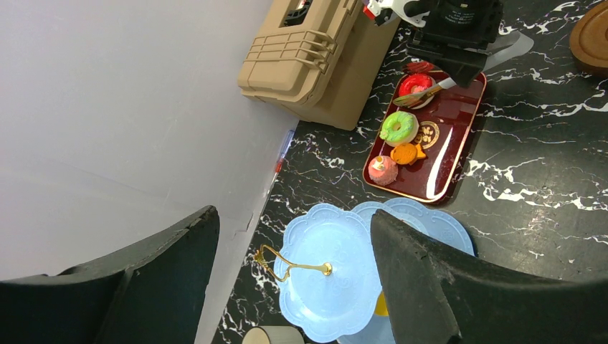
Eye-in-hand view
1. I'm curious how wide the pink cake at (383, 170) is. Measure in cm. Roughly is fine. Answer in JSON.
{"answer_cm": 5}
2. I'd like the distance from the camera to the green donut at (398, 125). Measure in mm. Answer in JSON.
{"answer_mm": 587}
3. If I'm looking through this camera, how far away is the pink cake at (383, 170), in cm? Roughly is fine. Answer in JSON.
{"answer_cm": 57}
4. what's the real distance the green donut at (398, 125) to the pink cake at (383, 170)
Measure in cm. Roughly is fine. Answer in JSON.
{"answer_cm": 9}
